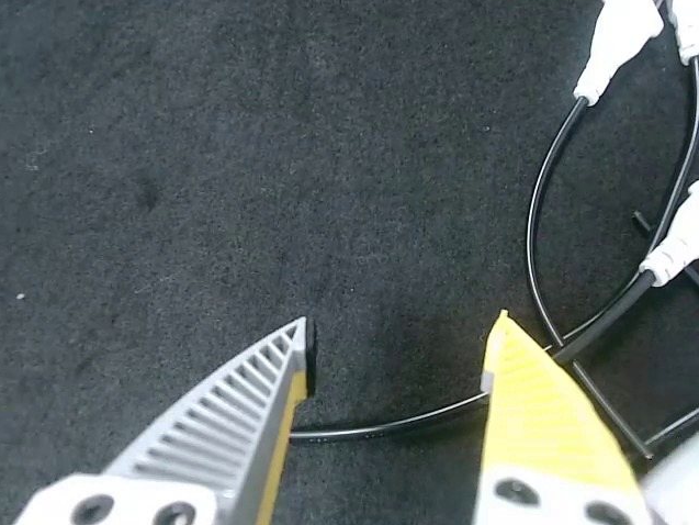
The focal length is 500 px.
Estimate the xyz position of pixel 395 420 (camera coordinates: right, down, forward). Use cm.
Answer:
(1.5, 5.0, 16.0)

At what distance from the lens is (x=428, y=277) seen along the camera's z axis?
16.8 centimetres

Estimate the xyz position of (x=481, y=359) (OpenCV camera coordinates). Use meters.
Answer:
(0.043, 0.031, 0.163)

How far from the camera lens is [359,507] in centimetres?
15.5

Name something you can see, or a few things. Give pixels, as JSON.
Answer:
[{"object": "black cable", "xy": [383, 427]}]

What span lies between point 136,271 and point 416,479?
0.114 meters

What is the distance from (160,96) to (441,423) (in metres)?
0.151

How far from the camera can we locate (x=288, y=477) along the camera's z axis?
157 millimetres

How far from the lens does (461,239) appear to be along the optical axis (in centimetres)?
17.0

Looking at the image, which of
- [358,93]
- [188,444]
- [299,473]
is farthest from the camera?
[358,93]

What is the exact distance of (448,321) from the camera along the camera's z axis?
0.165 meters

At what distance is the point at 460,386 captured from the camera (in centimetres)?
16.2

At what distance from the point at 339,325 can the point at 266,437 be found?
0.074 m

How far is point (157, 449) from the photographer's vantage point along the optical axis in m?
0.085

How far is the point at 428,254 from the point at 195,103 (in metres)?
0.100

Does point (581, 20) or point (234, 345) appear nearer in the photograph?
point (234, 345)

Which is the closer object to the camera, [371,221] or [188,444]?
[188,444]

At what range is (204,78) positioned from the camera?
183 millimetres
